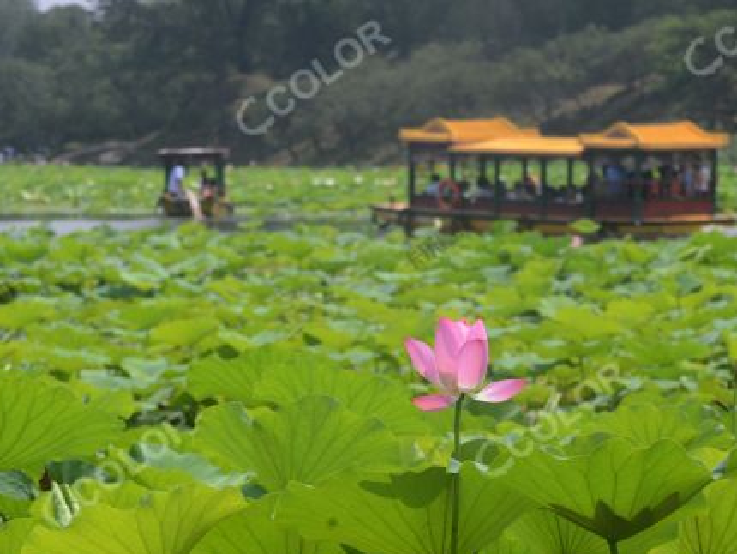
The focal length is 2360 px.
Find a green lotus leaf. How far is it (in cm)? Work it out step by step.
Location: (405, 515)
Edges: (278, 515), (528, 506)
Span in the image = √((528 − 278)² + (515 − 506)²) = 250 px
Actual span ≈ 45.9 cm
Distance from the camera = focal length × actual span / span in the image = 2360 × 45.9 / 250 = 433.3 cm
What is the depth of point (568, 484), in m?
4.093
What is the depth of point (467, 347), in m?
4.439
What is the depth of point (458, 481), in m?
4.231
